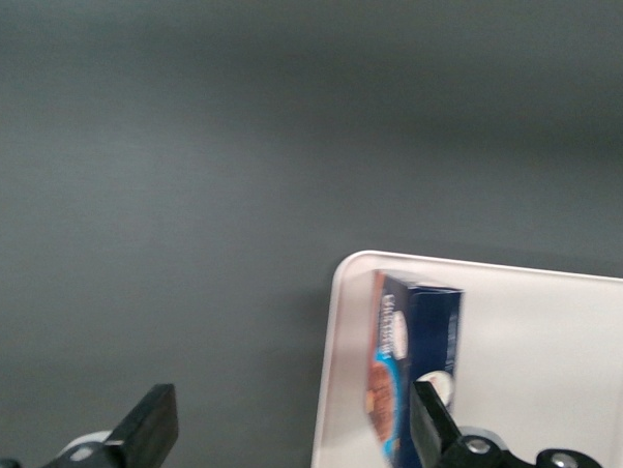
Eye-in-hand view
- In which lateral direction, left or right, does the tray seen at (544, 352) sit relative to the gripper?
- With the gripper as reference, the tray seen at (544, 352) sits to the right.
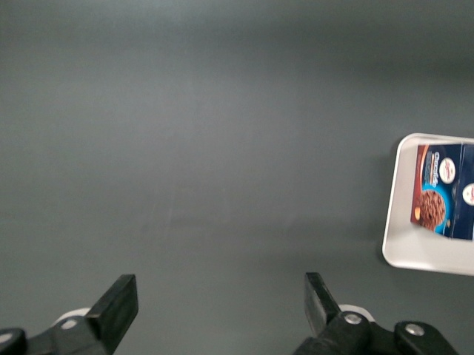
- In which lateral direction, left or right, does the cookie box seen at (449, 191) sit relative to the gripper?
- With the gripper as reference, the cookie box seen at (449, 191) sits to the right.
